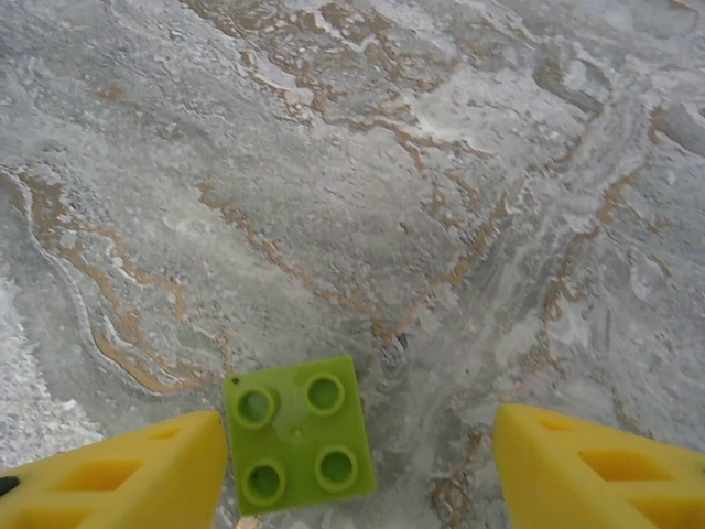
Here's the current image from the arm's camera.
Check which of the loose lime-green lego brick at (296,433) and the surface at (145,35) is farther from the camera. the surface at (145,35)
depth from camera for the surface at (161,450) The depth is 7.3 centimeters.
How far does the camera sit from the surface at (479,428)? Around 11.8 centimeters.
Can you tell if the surface at (108,166) is more than 20 centimeters away from the camera? True or false? false
Next: depth of the surface at (665,439) minus depth of the surface at (207,473). The gap is 3.2 centimeters.
